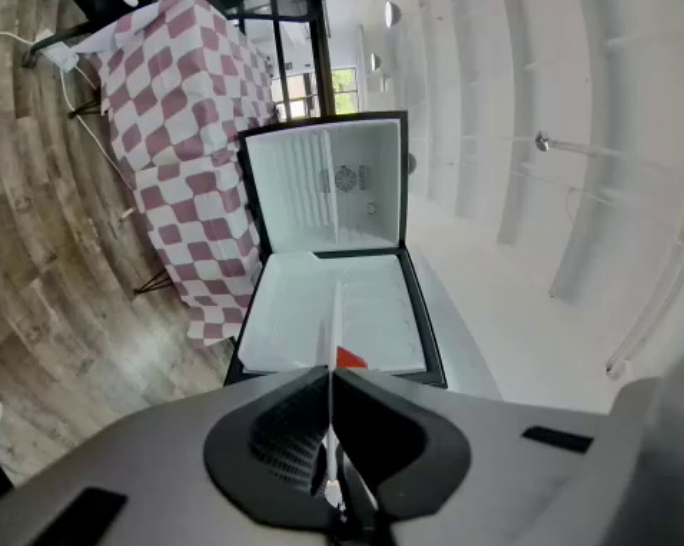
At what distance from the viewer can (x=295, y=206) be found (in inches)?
31.65

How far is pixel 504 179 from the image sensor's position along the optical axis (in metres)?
2.718

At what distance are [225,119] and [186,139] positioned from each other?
0.118 metres

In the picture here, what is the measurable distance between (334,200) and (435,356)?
22.78 inches

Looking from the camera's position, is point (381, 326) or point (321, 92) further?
point (321, 92)

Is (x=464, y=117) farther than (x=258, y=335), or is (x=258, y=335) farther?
(x=464, y=117)

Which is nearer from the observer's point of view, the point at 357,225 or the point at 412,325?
the point at 412,325

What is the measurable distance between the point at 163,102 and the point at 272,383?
677 mm

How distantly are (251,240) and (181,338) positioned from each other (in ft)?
3.212

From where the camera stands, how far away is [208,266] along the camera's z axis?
59.9 cm

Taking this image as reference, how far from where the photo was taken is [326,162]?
28.10 inches

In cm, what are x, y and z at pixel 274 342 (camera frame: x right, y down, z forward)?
(-14.8, 15.3, 44.9)

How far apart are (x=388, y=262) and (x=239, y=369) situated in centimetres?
46.8

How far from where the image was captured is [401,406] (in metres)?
0.069

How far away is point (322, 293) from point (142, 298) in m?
0.993

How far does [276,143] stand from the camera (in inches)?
26.29

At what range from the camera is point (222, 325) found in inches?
28.63

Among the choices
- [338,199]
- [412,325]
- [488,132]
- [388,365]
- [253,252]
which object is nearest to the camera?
[388,365]

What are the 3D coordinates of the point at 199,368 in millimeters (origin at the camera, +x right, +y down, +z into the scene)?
(-953, 656, 1230)

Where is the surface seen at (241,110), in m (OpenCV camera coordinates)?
(-0.305, -0.499, 0.524)

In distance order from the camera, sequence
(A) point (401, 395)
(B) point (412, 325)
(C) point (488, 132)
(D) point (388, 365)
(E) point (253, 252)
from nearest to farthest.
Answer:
1. (A) point (401, 395)
2. (D) point (388, 365)
3. (B) point (412, 325)
4. (E) point (253, 252)
5. (C) point (488, 132)

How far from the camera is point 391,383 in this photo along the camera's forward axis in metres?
0.087

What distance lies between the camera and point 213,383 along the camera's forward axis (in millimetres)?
1355
